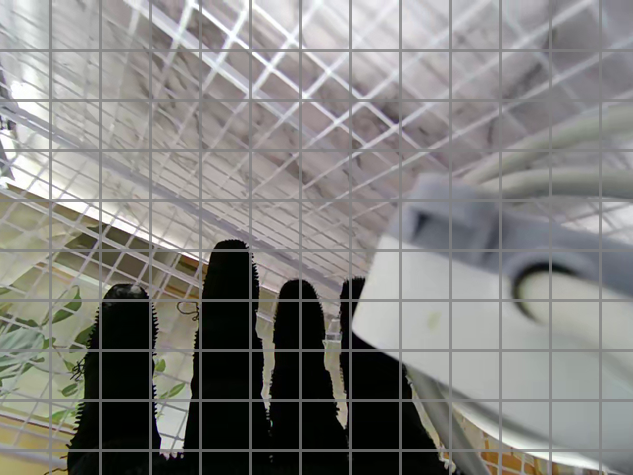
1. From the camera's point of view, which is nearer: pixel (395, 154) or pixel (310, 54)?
pixel (310, 54)
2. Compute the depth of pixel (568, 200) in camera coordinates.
~0.156 m
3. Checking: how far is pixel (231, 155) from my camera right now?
~0.198 m
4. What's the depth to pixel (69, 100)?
~0.195 m
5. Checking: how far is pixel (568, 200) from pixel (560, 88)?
~0.059 m
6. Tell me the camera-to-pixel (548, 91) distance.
~0.117 m
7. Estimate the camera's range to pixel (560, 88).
~0.115 m
